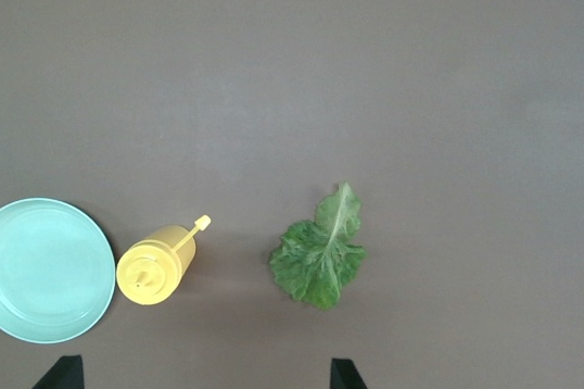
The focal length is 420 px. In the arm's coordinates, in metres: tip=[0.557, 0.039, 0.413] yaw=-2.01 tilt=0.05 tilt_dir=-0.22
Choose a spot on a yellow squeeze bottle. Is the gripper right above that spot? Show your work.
Yellow squeeze bottle: pixel (151, 271)
Where the gripper would land: (231, 238)
Gap right in the image ~ -0.075 m
Gap up in the image ~ -0.011 m
Image right, in the arm's axes = (cos(yaw), sin(yaw)) = (cos(-2.01), sin(-2.01)) = (-0.425, -0.905)
Image up, in the arm's axes = (-sin(yaw), cos(yaw)) = (0.905, -0.425)
Move = gap right * image right + gap up * image up = -0.075 * (-0.425, -0.905) + (-0.011) * (0.905, -0.425) = (0.022, 0.073) m
Target = tip + move = (0.557, 0.039) + (0.022, 0.073) = (0.579, 0.112) m
Distance to move = sqrt(0.022**2 + 0.073**2) = 0.076 m
Lined up (within 0.02 m)? 0.076 >= 0.02, so no
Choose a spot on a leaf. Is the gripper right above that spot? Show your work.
Leaf: pixel (315, 262)
Where the gripper would land: (231, 238)
Gap right in the image ~ 0.113 m
Gap up in the image ~ -0.033 m
Image right, in the arm's axes = (cos(yaw), sin(yaw)) = (cos(-2.01), sin(-2.01)) = (-0.425, -0.905)
Image up, in the arm's axes = (-sin(yaw), cos(yaw)) = (0.905, -0.425)
Move = gap right * image right + gap up * image up = 0.113 * (-0.425, -0.905) + (-0.033) * (0.905, -0.425) = (-0.078, -0.088) m
Target = tip + move = (0.557, 0.039) + (-0.078, -0.088) = (0.479, -0.049) m
Distance to move = sqrt((-0.078)**2 + (-0.088)**2) = 0.118 m
Lined up (within 0.02 m)? 0.118 >= 0.02, so no
